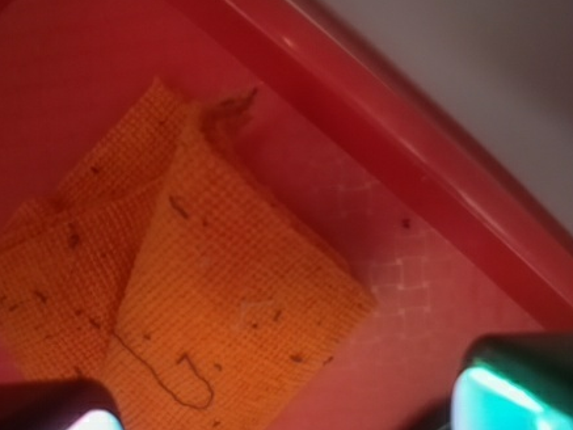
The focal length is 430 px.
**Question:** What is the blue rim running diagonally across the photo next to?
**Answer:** The rim is red, not blue.

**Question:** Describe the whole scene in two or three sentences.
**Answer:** A folded, coarsely woven piece of fabric lies on a red surface with a raised rim, and small dark bits are scattered over it. Beyond the rim is a plain grey area. Dark, shiny shapes that look like gripper tips poke in at the bottom corners.

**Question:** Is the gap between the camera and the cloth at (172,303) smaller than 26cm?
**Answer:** Yep.

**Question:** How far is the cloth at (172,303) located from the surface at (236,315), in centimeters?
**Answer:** 2.1cm.

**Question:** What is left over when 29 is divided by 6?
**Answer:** The remainder is 5.

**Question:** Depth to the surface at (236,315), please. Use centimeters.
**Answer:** 14.0cm.

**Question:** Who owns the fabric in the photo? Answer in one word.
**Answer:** Unknown

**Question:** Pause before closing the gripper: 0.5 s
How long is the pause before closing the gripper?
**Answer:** The pause is 0.5 s.

